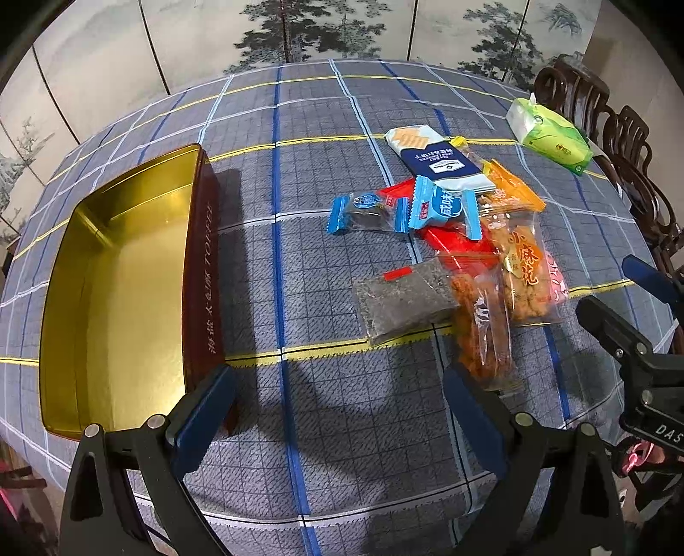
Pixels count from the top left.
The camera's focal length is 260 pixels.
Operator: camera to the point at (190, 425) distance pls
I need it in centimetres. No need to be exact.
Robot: ~7 centimetres.
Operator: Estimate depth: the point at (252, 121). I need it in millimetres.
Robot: ~278 millimetres.
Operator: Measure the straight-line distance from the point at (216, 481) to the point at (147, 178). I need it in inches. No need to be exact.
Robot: ~11 inches.
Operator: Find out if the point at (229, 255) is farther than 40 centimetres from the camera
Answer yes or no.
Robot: No.
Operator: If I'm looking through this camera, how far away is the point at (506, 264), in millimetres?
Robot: ~164 millimetres.
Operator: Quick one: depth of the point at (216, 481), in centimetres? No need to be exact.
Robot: ~12 centimetres.
